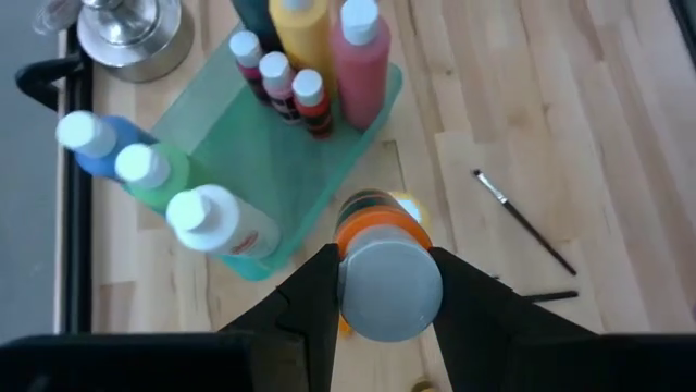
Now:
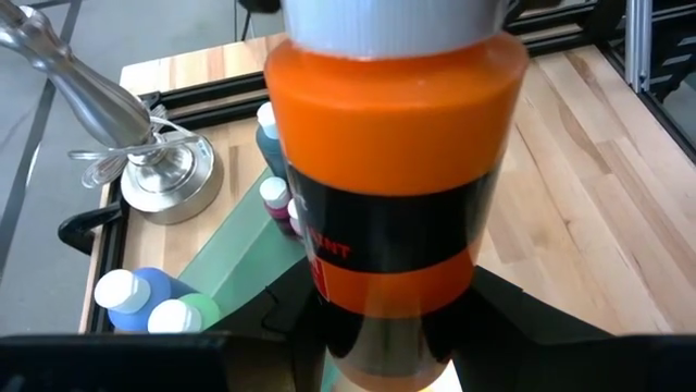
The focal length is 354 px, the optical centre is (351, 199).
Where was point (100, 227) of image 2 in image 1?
[62, 80]
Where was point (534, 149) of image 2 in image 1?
[530, 26]
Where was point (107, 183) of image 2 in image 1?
[62, 30]
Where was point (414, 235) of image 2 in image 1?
moved
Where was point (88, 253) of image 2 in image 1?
[55, 109]
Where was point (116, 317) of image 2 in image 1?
[84, 160]
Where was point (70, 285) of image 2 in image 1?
[49, 154]
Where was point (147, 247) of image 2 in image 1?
[116, 106]
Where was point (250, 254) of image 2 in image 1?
[224, 118]
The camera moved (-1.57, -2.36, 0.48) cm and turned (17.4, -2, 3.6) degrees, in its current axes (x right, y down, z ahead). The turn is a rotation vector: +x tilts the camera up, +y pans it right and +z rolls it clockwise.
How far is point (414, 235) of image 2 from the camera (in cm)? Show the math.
In image 1: it moved, so can't triangulate
Depth ≈ 5.8 cm
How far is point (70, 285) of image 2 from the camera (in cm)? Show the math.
In image 1: (49, 154)
Lens distortion: small
Corrected for the turn = (49, 154) rotated by (-17.4, 2, -3.6) degrees = (66, 281)
Parallax in x = 66 - 70 = -4 px, too small to triangulate
Depth ≈ 134.0 cm
